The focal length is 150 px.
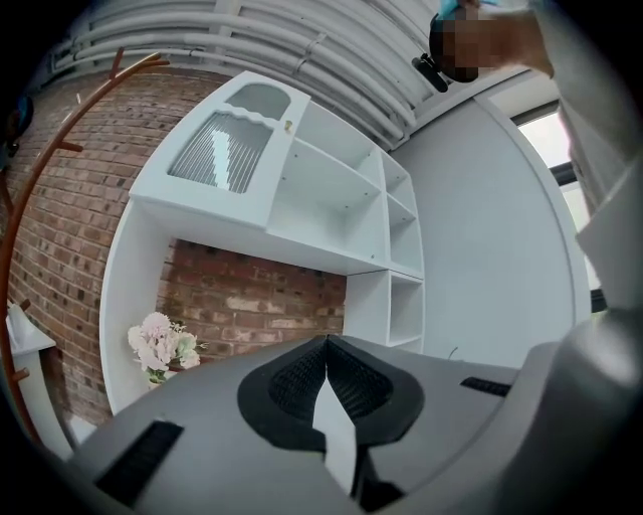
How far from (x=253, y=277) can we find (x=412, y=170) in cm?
152.9

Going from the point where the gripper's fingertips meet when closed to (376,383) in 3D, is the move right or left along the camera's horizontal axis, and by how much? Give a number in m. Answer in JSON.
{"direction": "right", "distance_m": 0.017}

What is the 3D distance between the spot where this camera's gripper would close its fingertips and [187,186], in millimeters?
352

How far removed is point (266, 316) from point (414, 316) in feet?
2.165

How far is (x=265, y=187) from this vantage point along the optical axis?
0.310m

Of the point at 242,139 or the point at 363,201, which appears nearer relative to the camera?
the point at 242,139

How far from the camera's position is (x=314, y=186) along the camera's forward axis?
23.92 inches

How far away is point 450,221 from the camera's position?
2.760ft

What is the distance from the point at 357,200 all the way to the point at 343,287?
1.439 feet

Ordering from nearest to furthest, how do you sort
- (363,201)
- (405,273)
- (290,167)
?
(290,167)
(405,273)
(363,201)

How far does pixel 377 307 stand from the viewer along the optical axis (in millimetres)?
515

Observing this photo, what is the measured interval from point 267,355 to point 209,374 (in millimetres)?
33

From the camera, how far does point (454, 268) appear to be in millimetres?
776

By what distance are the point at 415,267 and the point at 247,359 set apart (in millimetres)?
790

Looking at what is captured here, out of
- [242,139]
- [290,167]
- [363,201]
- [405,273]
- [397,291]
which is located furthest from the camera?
[397,291]

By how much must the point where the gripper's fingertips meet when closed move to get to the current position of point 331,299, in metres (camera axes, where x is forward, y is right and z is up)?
(0.627, 0.032, -0.151)

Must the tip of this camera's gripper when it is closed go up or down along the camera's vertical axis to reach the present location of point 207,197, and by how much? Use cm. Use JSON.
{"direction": "up", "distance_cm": 17.1}

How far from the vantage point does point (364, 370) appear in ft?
0.219

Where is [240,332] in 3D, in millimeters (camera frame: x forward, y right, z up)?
(504, -312, -283)

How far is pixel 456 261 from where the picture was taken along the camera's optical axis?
774 mm

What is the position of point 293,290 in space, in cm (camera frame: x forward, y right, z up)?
(64.9, -12.7, -14.1)

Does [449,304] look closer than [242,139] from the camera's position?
No

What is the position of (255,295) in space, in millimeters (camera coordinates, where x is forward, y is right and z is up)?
(562, -265, -147)

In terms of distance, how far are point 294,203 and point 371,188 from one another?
33.0cm

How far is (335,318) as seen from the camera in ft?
2.392

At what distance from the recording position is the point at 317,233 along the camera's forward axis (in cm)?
67.8

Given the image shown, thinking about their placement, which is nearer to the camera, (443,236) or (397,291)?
(397,291)
